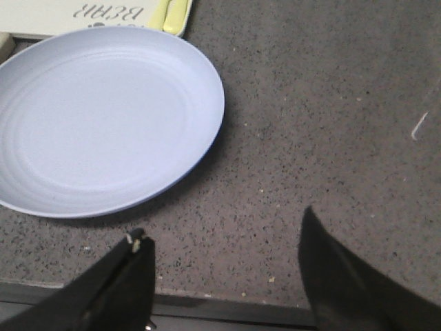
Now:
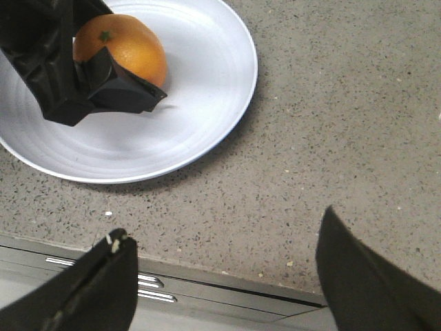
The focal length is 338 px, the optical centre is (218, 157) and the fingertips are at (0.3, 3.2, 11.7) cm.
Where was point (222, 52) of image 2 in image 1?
[192, 88]
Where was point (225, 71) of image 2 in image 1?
[195, 104]
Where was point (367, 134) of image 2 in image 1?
[334, 150]
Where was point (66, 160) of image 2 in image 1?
[43, 199]
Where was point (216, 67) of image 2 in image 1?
[187, 101]
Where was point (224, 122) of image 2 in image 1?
[196, 150]
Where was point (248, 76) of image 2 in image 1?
[216, 106]
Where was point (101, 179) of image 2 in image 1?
[80, 214]
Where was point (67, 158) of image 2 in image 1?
[44, 197]
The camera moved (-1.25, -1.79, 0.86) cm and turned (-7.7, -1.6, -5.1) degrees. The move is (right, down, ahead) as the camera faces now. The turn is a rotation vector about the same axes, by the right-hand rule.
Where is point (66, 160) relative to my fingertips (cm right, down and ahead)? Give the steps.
In image 1: (43, 199)
Lens distortion: small
Corrected for the turn = (43, 199) rotated by (7.7, 1.6, 5.1) degrees = (55, 138)
Shift in y = 138 - 160 = -22 px
Pixels from centre = 138 - 157 = -19 px
Depth = (focal length * move down - pixels from centre * move ahead) / shift = (338 * (-1.79) - (-19) * 0.86) / (-22) = (-605.02 - (-16.34)) / (-22) = -588.68 / (-22) = 26.8 cm
Right of the camera ≈ -11.9 cm
Down from the camera ≈ 0.2 cm
From the fingertips = (right, down, depth) - fingertips = (-11.9, 0.2, 26.8) - (0.3, 3.2, 11.7) = (-12.2, -3.0, 15.1) cm
Would closing now pinch that exact spot? no
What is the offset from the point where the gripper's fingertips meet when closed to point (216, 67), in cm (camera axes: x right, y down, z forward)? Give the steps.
In image 1: (187, 101)
Lens distortion: small
Corrected for the turn = (187, 101) rotated by (7.7, 1.6, 5.1) degrees = (203, 51)
Shift in y = 51 - 67 = -16 px
Pixels from centre = 51 - 157 = -106 px
Depth = (focal length * move down - pixels from centre * move ahead) / shift = (338 * (-1.79) - (-106) * 0.86) / (-16) = (-605.02 - (-91.16)) / (-16) = -513.86 / (-16) = 32.1 cm
Right of the camera = (x - centre x) * depth / focal length = (216 - 218) * 32.1 / 338 = -0.2 cm
Down from the camera = (y - centre y) * depth / focal length = (67 - 157) * 32.1 / 338 = -8.5 cm
From the fingertips = (right, down, depth) - fingertips = (-0.2, -8.5, 32.1) - (0.3, 3.2, 11.7) = (-0.5, -11.7, 20.4) cm
Would closing now pinch that exact spot? no
